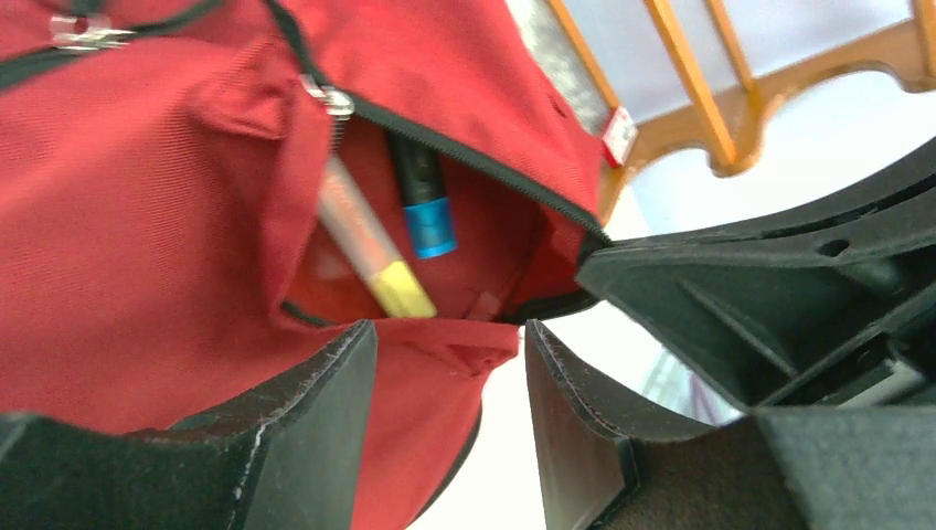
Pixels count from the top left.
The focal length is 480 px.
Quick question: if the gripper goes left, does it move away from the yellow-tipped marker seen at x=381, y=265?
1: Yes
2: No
2
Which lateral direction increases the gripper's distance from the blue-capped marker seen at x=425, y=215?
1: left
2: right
2
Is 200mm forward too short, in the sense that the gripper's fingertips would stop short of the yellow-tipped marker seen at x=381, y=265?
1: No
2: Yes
1
